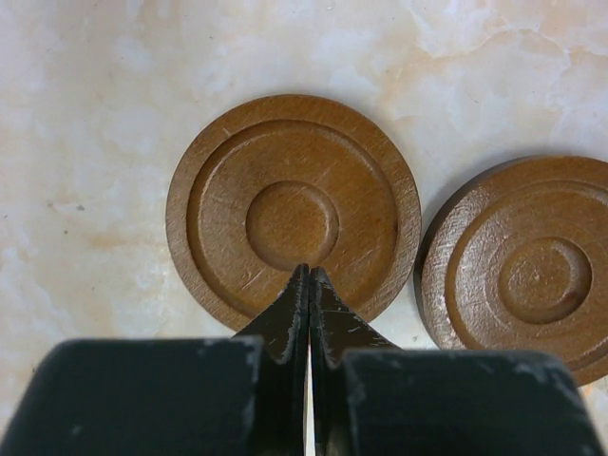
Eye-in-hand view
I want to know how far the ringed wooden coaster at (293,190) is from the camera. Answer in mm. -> 161 millimetres
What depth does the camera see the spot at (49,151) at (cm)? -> 16.7 centimetres
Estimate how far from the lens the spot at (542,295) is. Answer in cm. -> 16.5 centimetres
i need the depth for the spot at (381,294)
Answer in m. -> 0.165 metres
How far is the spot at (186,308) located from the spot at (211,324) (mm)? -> 14 millimetres
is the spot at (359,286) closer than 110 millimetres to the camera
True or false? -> false
